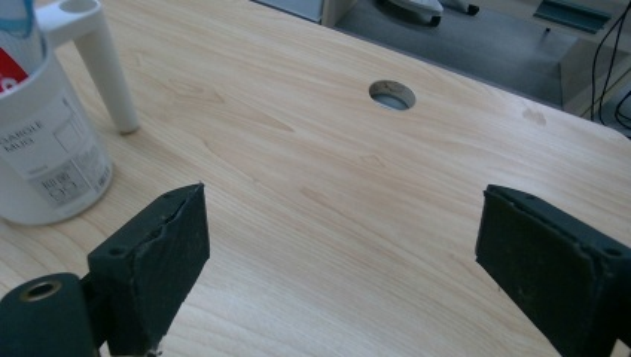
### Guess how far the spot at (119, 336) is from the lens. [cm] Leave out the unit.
6.3

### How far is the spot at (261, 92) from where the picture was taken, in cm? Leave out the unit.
31.0

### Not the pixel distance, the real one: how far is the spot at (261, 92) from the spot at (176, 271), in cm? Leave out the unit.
25.7

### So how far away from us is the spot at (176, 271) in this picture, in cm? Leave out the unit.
7.6

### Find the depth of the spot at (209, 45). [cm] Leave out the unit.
34.8

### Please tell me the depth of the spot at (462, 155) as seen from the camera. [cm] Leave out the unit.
29.1

